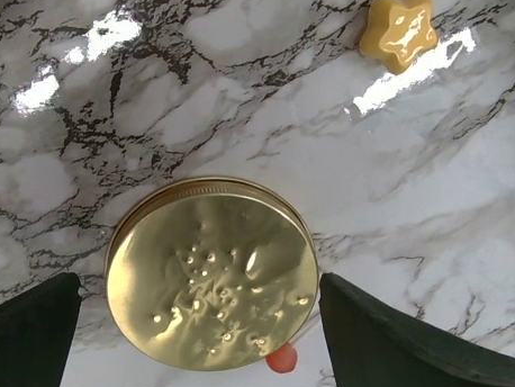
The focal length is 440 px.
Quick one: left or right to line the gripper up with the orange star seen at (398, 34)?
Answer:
Right.
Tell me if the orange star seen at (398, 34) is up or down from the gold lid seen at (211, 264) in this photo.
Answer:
Up.
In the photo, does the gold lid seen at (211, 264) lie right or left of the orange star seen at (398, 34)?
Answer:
Left.
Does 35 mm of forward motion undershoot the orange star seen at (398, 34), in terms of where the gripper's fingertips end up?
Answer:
Yep.
